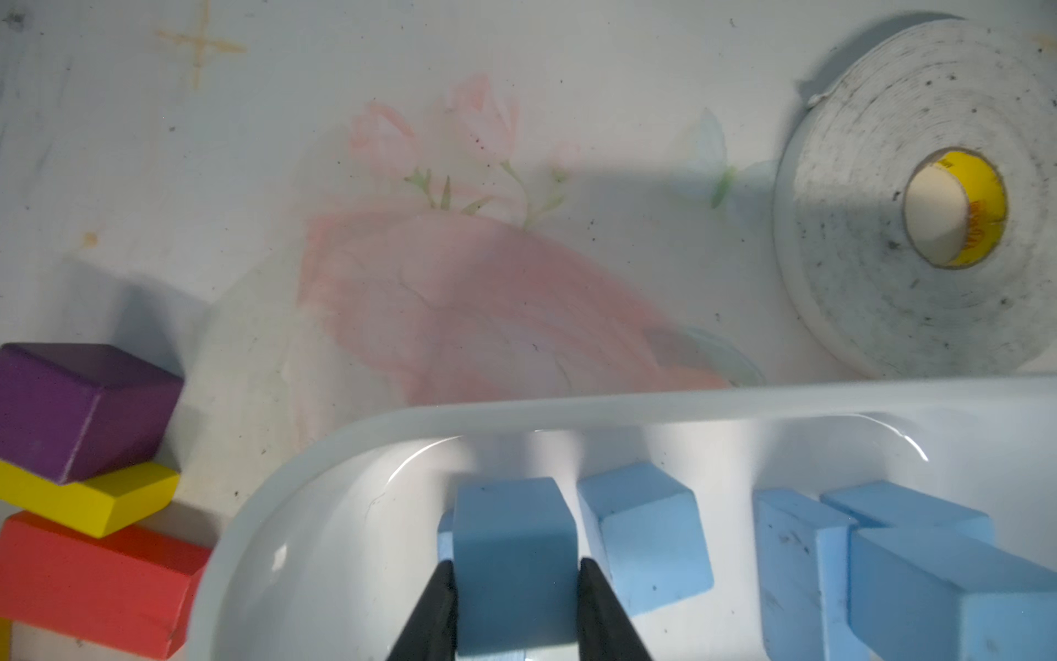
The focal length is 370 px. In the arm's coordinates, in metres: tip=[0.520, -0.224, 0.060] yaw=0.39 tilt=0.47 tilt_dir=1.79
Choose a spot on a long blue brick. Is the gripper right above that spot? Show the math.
Long blue brick: at (801, 531)
Spot straight below the gripper: (516, 563)
Error right in the picture ≈ 0.092 m
Error up in the picture ≈ -0.002 m
Picture right, in the arm's axes = (cos(yaw), sin(yaw)) = (cos(0.39), sin(0.39)) = (0.925, 0.380)
Picture up, in the arm's axes = (-sin(yaw), cos(yaw)) = (-0.380, 0.925)
Move = error right * picture right + error up * picture up = 0.092 * (0.925, 0.380) + (-0.002) * (-0.380, 0.925) = (0.086, 0.033) m
New position = tip + move = (0.520, -0.224) + (0.086, 0.033) = (0.606, -0.191) m
Distance to move = sqrt(0.086^2 + 0.033^2) = 0.092 m
Lined up (within 0.02 m)? 0.092 >= 0.02, so no
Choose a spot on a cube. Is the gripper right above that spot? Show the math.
Cube: at (86, 400)
Spot straight below the gripper: (516, 563)
Error right in the picture ≈ -0.123 m
Error up in the picture ≈ 0.039 m
Picture right, in the arm's axes = (cos(yaw), sin(yaw)) = (cos(0.39), sin(0.39)) = (0.925, 0.380)
Picture up, in the arm's axes = (-sin(yaw), cos(yaw)) = (-0.380, 0.925)
Move = error right * picture right + error up * picture up = -0.123 * (0.925, 0.380) + 0.039 * (-0.380, 0.925) = (-0.129, -0.011) m
New position = tip + move = (0.520, -0.224) + (-0.129, -0.011) = (0.391, -0.235) m
Distance to move = sqrt((-0.129)^2 + (-0.011)^2) = 0.129 m
Lined up (within 0.02 m)? 0.129 >= 0.02, so no
